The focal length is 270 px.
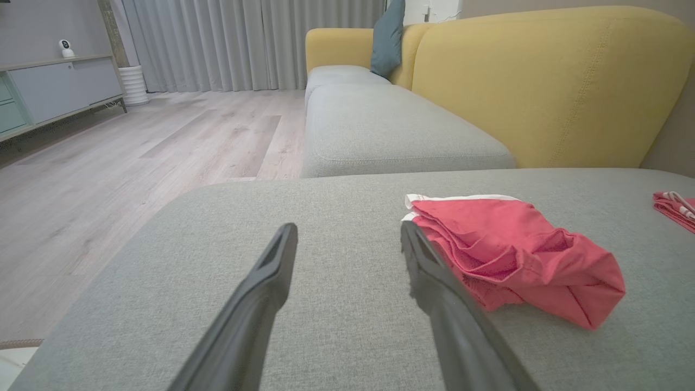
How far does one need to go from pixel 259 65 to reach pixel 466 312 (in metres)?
3.908

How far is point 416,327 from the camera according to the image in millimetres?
221

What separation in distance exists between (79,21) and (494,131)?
11.632 ft

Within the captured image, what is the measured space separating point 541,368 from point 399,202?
240mm

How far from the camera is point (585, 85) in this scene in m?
0.558

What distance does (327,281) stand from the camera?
0.262 metres

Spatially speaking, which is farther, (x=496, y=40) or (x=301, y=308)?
(x=496, y=40)

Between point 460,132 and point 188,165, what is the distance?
1350 millimetres

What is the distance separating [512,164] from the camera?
0.713m

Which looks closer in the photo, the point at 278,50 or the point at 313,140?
the point at 313,140

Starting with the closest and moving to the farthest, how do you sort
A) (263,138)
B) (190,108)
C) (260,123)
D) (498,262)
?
1. (498,262)
2. (263,138)
3. (260,123)
4. (190,108)

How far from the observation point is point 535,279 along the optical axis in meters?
0.173

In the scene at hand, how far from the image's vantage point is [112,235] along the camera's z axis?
90.7cm

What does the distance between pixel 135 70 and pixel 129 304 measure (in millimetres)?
3346

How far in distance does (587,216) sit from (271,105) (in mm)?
2781

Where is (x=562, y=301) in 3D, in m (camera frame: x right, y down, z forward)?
(0.174, 0.076, 0.208)

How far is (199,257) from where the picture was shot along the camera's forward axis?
0.974 ft

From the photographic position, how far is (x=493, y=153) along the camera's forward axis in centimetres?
68.9

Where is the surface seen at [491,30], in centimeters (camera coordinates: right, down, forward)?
(48.1, -59.2, 86.4)

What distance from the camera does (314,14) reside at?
3118mm

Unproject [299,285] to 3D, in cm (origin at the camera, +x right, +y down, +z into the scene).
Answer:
(-4.7, 7.6, 25.6)

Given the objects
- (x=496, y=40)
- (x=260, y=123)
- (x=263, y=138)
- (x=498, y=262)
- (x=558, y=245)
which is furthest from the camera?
(x=260, y=123)

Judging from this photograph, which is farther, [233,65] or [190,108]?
[233,65]
